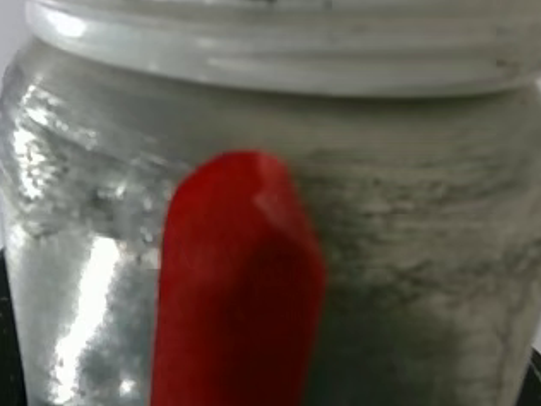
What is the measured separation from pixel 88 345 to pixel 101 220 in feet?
0.035

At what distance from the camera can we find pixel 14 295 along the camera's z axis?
0.060 metres

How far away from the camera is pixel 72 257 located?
5.5 centimetres

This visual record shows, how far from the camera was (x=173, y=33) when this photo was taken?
2.12 inches

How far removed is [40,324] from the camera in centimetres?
5.7

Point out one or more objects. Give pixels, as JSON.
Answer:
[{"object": "jar", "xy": [408, 324]}]

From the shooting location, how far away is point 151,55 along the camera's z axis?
0.180 ft

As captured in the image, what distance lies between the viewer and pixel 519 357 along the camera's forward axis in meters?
0.065

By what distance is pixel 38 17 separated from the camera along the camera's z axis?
58mm

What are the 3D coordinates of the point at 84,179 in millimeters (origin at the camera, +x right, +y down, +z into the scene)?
(-15, -2, 55)

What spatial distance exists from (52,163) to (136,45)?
1.2 centimetres

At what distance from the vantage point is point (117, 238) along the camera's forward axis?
0.178 feet

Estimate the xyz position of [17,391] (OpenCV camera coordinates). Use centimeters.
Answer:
(-2.3, 1.7, 6.0)
